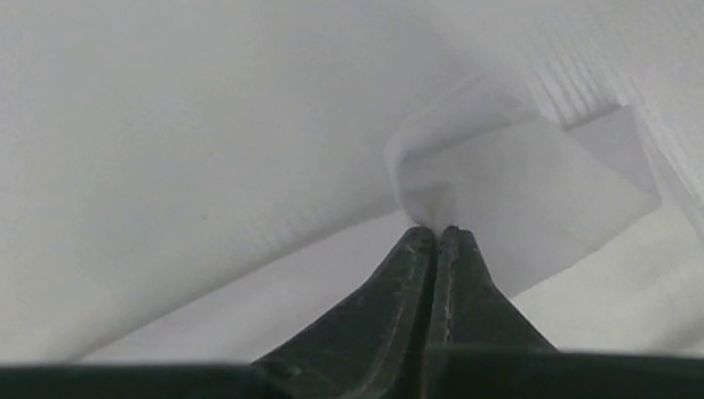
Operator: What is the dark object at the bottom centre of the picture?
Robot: It is a gripper with two dark, tapered fingers.
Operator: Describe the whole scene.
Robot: A dark two-fingered gripper reaches in from the bottom of the view and pinches a piece of thin white material. The material is folded and creased near the fingertips. The rest of the background is pale white or light grey.
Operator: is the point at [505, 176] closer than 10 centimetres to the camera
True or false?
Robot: false
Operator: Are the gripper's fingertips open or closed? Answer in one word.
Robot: Closed
